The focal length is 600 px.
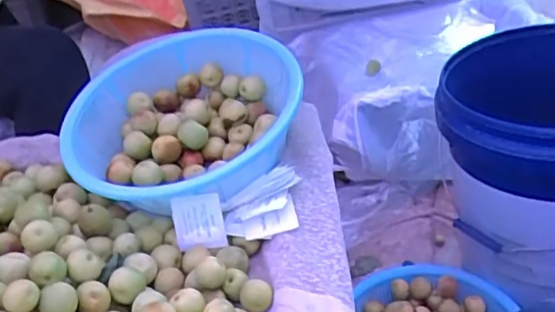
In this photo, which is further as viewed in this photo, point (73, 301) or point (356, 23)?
point (356, 23)

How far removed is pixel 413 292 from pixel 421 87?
0.465 m

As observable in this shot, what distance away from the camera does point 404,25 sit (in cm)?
137.0

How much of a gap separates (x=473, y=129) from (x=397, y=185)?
515 millimetres

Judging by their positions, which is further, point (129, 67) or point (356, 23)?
point (356, 23)

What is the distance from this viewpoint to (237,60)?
2.507 feet

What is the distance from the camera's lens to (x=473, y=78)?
1.024 m

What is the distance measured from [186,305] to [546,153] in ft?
1.487

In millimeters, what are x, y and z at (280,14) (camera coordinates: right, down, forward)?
(6, -316, 1346)

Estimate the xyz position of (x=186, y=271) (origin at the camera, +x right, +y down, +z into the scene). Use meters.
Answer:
(-0.089, 0.113, 0.592)

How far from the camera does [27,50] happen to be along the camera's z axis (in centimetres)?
90.2

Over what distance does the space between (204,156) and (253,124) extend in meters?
0.072

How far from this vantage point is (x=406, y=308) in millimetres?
860

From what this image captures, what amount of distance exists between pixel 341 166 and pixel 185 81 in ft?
1.531

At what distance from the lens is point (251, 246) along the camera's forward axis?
0.611 m

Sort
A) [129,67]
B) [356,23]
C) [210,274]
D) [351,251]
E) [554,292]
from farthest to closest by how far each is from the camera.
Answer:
1. [356,23]
2. [351,251]
3. [554,292]
4. [129,67]
5. [210,274]

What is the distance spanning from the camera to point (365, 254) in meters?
1.140

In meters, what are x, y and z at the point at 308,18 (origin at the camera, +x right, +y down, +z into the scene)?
(0.069, -0.307, 1.345)

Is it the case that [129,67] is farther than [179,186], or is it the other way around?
[129,67]

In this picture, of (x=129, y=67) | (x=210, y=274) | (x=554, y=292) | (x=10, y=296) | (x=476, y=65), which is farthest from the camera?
(x=476, y=65)

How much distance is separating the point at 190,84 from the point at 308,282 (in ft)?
1.053

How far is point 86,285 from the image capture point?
52.3 cm

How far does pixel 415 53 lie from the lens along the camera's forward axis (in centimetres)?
127.4
